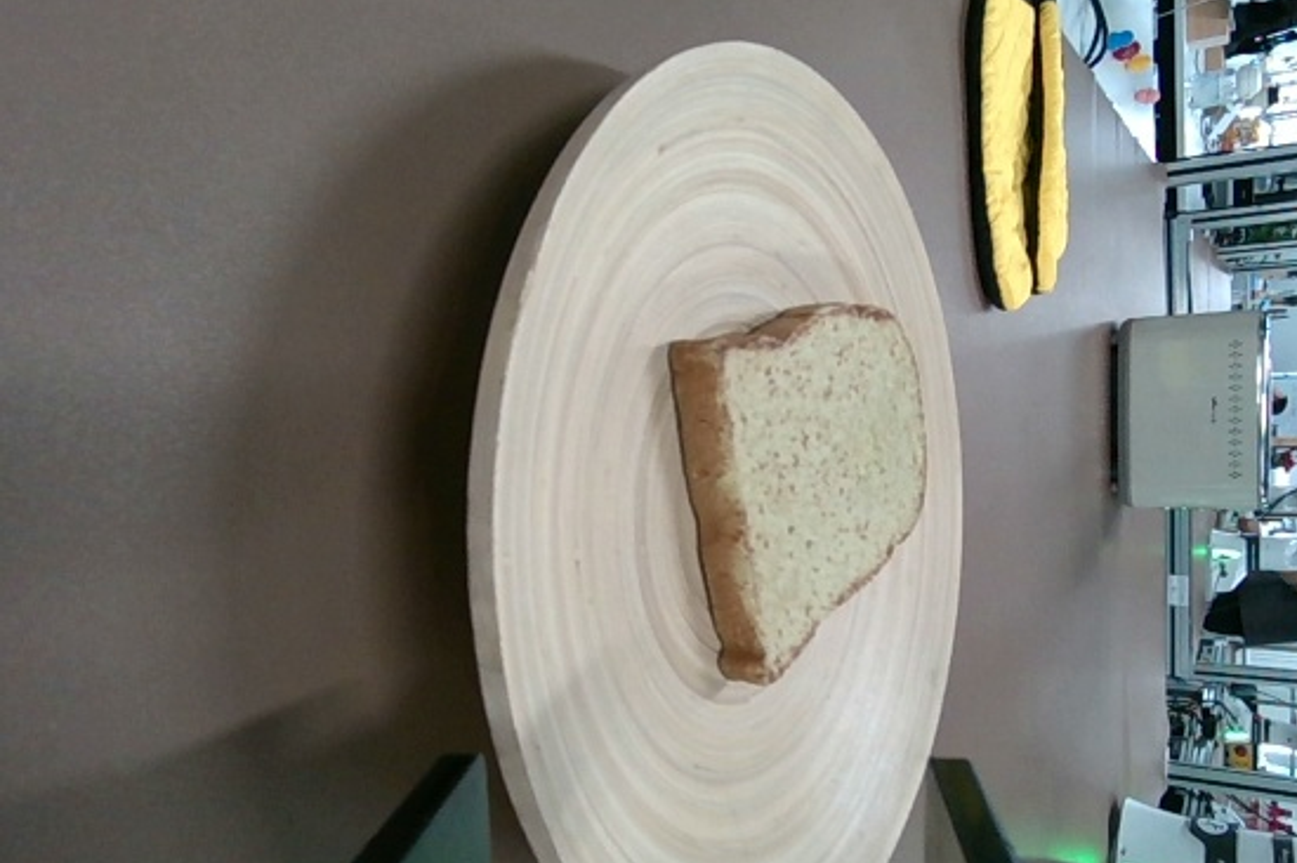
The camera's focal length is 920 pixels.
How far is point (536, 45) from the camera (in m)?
0.26
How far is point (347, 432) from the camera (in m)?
0.20
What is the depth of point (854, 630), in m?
0.39
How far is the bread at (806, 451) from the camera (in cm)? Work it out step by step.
True size ≈ 11.0 cm
Opposite edges: (782, 315), (834, 608)
Size in the image = √((834 - 782)² + (608 - 315)²) = 298 px
Distance = focal length · true size / size in the image = 920 · 11.0 / 298 = 34.0 cm
